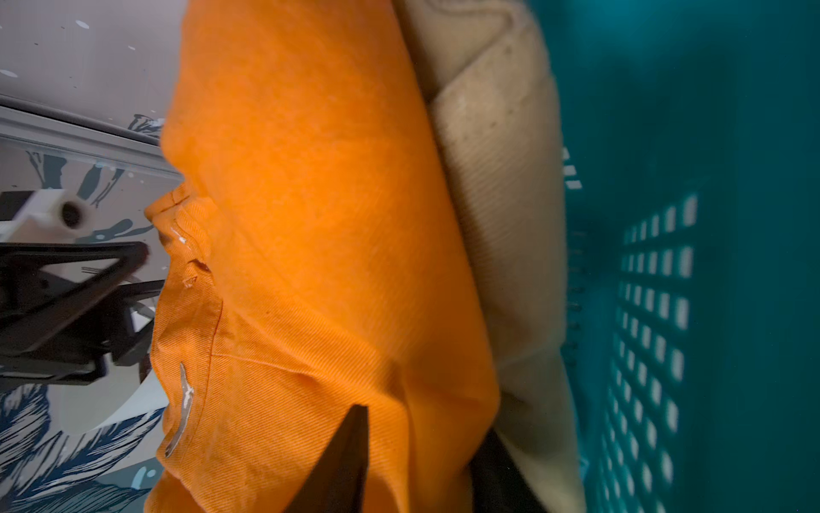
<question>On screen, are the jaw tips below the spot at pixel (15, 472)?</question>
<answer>no</answer>
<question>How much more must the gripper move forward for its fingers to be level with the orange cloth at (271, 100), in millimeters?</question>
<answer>approximately 18mm</answer>
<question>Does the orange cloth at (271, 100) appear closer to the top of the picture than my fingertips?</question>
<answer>yes</answer>
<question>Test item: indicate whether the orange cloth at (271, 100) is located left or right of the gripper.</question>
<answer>left</answer>
